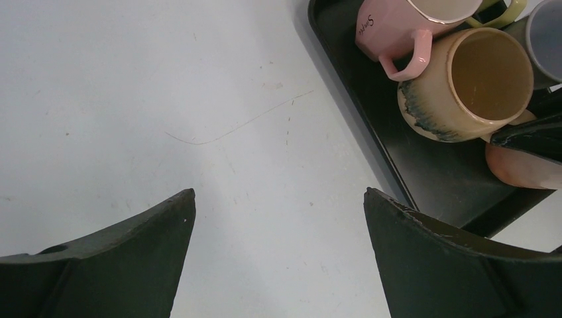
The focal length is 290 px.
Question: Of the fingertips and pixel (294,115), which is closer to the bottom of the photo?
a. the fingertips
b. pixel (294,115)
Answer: a

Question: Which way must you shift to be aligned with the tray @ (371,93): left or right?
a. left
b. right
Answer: b

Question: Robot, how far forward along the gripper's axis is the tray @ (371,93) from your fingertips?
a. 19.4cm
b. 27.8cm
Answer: a

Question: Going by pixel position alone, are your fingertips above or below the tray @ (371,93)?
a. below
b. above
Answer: a

